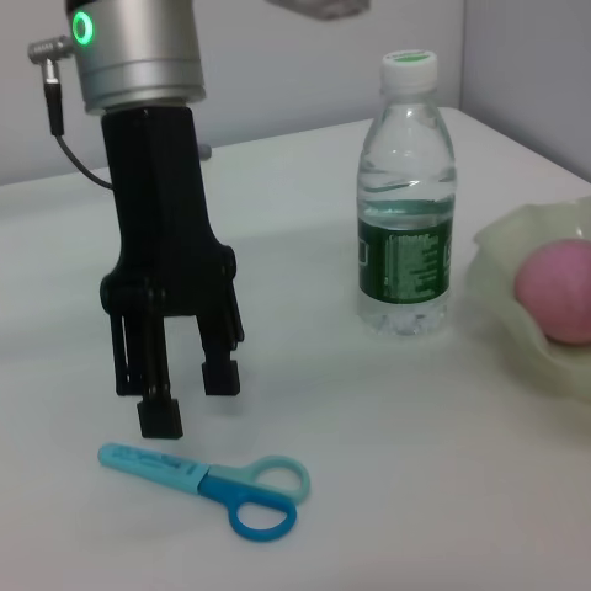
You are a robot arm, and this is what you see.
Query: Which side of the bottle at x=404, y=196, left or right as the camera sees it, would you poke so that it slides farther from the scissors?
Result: left
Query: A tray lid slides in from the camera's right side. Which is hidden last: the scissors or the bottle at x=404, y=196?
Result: the scissors
